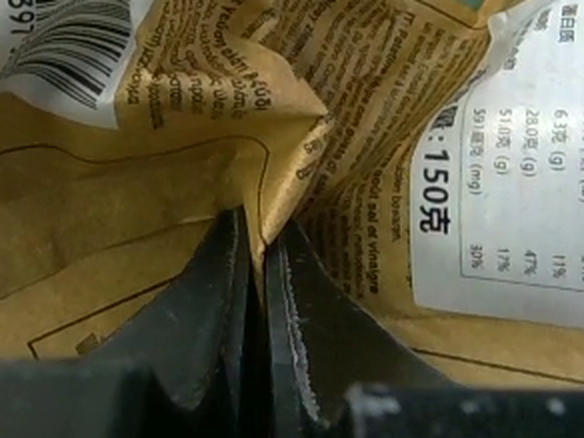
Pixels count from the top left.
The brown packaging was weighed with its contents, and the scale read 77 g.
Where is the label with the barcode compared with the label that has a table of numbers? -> The barcode label is to the left of the label with the table of numbers.
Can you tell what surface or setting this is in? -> No, the brown printed packaging and the gripper fill the view, so the surroundings can't be seen.
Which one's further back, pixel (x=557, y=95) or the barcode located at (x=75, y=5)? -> pixel (x=557, y=95)
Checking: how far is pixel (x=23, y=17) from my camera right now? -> 0.102m
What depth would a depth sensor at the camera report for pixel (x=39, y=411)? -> 0.033m
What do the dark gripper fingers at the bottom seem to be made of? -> Black rubber or plastic
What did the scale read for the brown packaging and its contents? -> 77 g
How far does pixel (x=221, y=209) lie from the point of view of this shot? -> 0.137m
